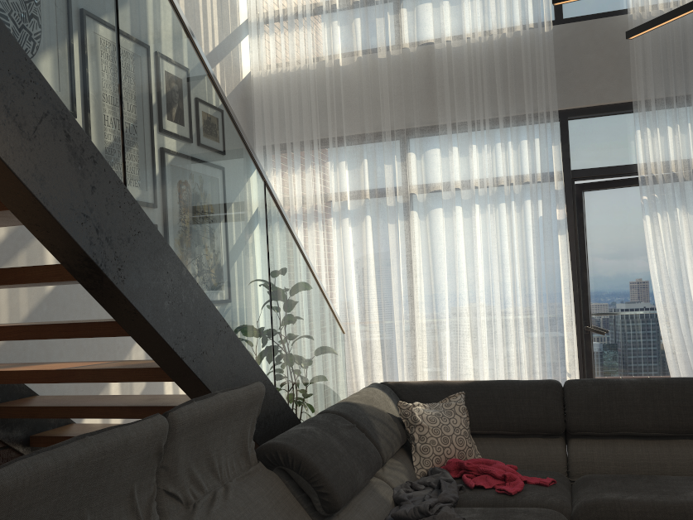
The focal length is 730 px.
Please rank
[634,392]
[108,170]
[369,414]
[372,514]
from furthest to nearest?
1. [634,392]
2. [369,414]
3. [372,514]
4. [108,170]

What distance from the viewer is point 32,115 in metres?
1.67

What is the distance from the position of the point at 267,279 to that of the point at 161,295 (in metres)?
0.93

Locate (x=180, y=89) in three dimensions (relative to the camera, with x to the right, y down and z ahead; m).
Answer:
(-0.55, -0.57, 2.45)

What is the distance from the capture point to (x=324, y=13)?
5654mm

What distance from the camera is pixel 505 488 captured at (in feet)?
9.82

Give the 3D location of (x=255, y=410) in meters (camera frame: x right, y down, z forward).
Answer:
(-0.30, 0.50, 2.42)

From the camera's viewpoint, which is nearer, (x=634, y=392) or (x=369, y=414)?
(x=369, y=414)

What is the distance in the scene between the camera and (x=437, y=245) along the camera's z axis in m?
5.51

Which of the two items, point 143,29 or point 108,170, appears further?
point 143,29

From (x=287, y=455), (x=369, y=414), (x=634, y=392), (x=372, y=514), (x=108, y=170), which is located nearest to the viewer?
(x=108, y=170)

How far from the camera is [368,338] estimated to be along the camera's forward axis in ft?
18.4

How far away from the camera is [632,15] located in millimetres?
5056

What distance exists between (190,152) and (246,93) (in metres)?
3.56

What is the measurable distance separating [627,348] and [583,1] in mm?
2555

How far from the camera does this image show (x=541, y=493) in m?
2.98

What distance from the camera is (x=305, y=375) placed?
3.43 metres

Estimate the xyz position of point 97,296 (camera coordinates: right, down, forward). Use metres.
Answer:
(-0.68, 0.10, 1.99)

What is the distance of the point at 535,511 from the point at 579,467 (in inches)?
31.5

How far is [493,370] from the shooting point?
528 cm

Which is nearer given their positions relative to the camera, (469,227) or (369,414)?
(369,414)

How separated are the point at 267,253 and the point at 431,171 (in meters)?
2.74

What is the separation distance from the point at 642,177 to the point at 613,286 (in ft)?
2.81
